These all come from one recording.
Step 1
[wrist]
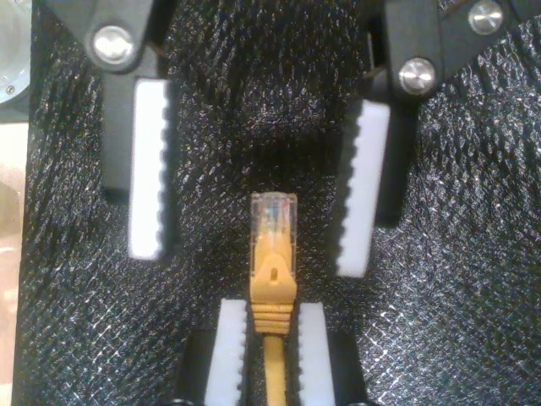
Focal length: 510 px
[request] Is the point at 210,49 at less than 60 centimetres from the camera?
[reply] Yes.
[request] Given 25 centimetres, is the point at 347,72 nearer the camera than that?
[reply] No.
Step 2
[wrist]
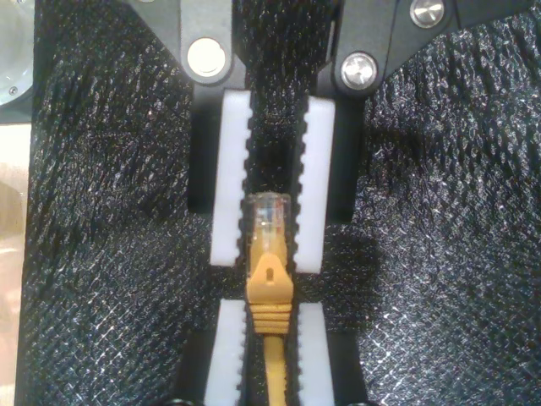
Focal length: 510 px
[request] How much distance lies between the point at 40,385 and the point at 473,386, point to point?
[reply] About 31.0 centimetres.
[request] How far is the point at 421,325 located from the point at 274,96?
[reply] About 19.4 centimetres.
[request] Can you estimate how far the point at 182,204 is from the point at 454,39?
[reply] About 23.1 centimetres.
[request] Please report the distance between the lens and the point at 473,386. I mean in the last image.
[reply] About 34.8 centimetres.
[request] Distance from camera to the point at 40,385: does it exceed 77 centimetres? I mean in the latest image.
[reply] No.
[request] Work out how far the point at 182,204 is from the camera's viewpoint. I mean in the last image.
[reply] About 38.6 centimetres.
